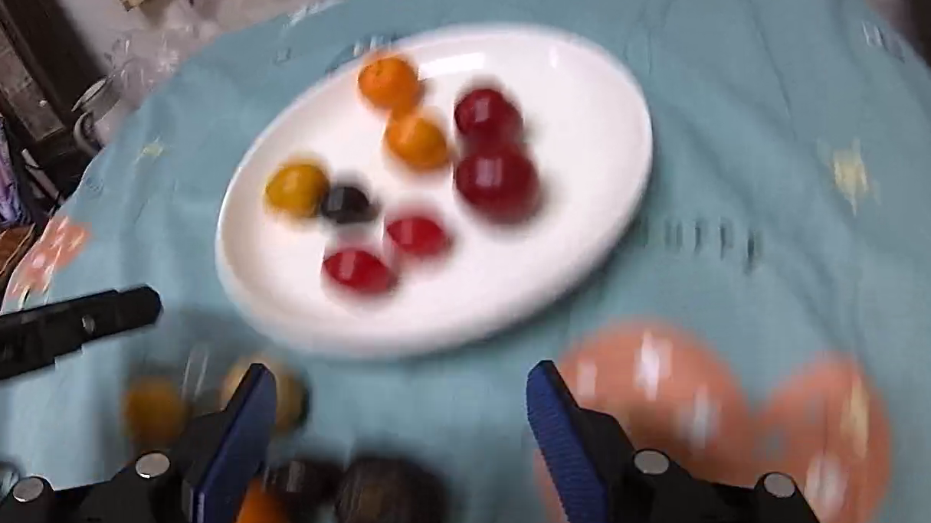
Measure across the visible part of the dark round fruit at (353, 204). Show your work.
Physical size ≈ 2.9 cm
Edge pixels: (321, 204), (372, 204)
Size in pixels = 372 − 321 = 51 px
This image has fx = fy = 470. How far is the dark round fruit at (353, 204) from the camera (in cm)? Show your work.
Depth = focal length × physical size / size in pixels = 470 × 2.9 / 51 = 26.7 cm
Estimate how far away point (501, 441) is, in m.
0.169
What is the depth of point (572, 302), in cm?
19.7
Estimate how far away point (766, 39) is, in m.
0.238
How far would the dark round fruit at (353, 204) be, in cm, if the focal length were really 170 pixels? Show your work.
Depth = focal length × physical size / size in pixels = 170 × 2.9 / 51 = 9.7 cm
